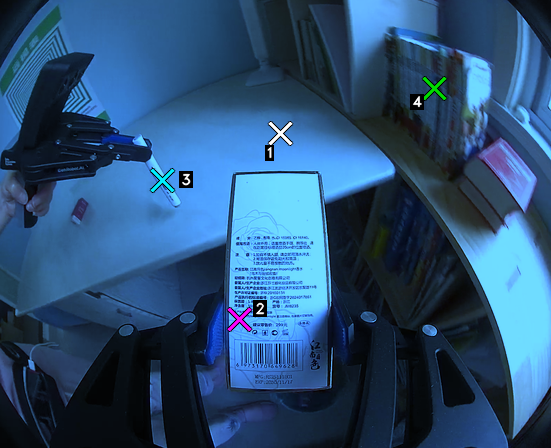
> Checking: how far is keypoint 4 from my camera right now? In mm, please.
The depth is 203mm.
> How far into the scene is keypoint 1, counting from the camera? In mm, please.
It's roughly 363mm from the lens.
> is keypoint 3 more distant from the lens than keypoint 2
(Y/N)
Y
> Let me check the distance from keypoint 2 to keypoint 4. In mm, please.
Approximately 373mm.
